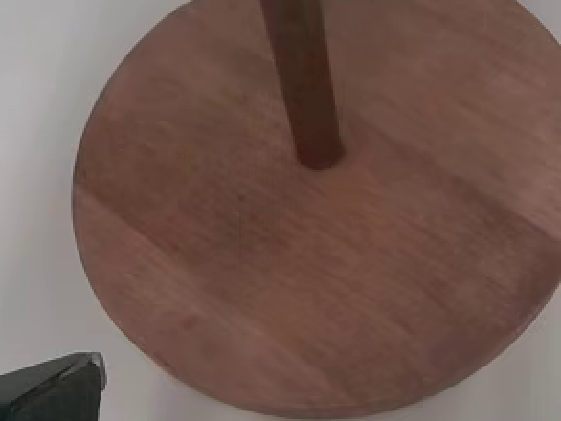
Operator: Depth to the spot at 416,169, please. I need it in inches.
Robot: 7.8
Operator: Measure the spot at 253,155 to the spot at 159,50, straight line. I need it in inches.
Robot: 2.0
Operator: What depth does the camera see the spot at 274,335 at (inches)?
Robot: 7.1
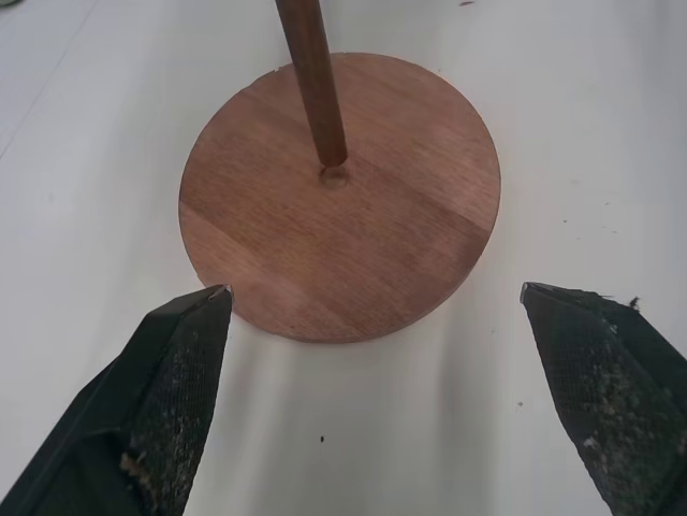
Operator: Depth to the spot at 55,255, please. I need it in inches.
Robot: 7.8
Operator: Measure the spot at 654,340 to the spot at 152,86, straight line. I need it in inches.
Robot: 10.0
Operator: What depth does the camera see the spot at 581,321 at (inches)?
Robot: 3.1
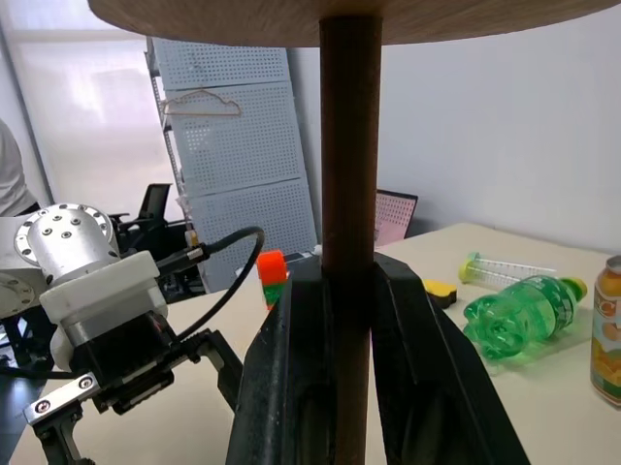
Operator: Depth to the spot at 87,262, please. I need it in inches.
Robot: 8.5
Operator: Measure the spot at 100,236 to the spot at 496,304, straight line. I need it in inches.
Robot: 13.3
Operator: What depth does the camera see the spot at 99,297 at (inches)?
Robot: 6.8
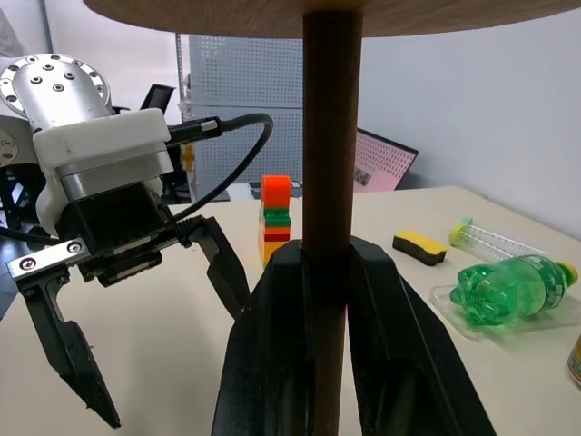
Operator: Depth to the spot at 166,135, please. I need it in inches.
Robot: 6.1
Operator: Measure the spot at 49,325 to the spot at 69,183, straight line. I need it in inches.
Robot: 2.4
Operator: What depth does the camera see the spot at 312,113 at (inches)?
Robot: 3.1
